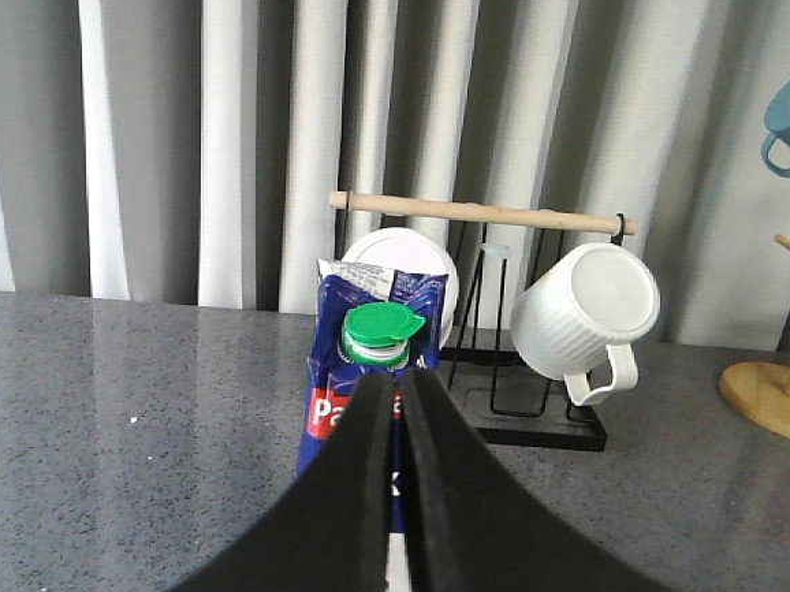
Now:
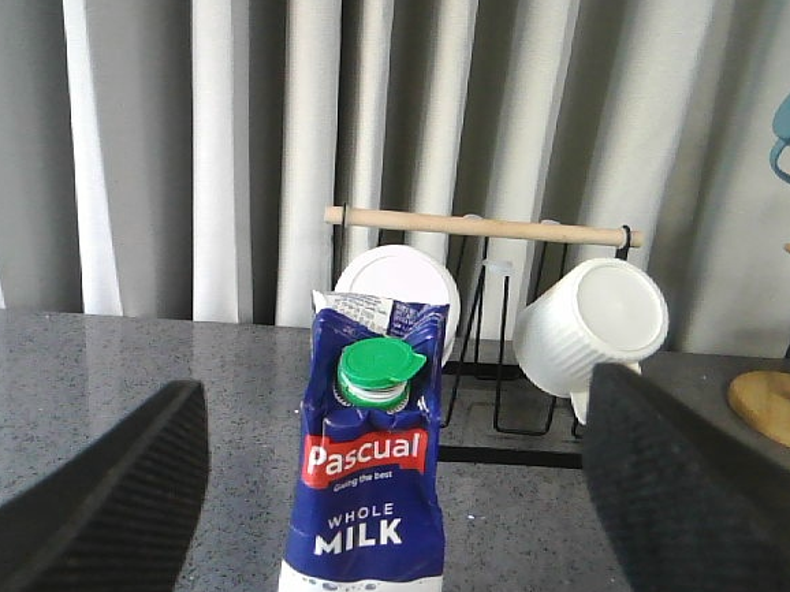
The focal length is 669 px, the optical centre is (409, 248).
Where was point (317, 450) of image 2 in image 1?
[322, 402]
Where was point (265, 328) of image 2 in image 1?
[269, 314]
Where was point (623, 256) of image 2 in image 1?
[618, 242]
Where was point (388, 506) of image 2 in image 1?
hidden
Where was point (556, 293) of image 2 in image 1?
[552, 275]
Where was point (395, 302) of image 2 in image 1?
[397, 272]
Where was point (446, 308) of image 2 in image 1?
[445, 277]
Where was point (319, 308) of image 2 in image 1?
[325, 274]
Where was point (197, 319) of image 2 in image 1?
[202, 304]
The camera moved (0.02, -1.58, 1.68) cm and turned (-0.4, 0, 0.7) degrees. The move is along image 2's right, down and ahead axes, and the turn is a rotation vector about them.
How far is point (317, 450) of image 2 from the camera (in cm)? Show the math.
Same point in image 1: (322, 402)
Lens distortion: small
Corrected for the turn = (322, 402) rotated by (0.4, 0, -0.7) degrees = (324, 398)
Disparity in y = 398 - 450 = -52 px
Pixels from centre = 398 - 248 = 150 px
Depth = (focal length · move down - pixels from centre · move ahead) / disparity = (669 · (-1.58) - 150 · 1.68) / (-52) = (-1057.02 - 252) / (-52) = -1309.02 / (-52) = 25.2 cm
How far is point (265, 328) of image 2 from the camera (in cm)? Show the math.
Same point in image 1: (269, 314)
Lens distortion: small
Corrected for the turn = (269, 314) rotated by (0.4, 0, -0.7) degrees = (270, 311)
Disparity in y = 311 - 328 = -17 px
Pixels from centre = 311 - 248 = 63 px
Depth = (focal length · move down - pixels from centre · move ahead) / disparity = (669 · (-1.58) - 63 · 1.68) / (-17) = (-1057.02 - 105.84) / (-17) = -1162.86 / (-17) = 68.4 cm
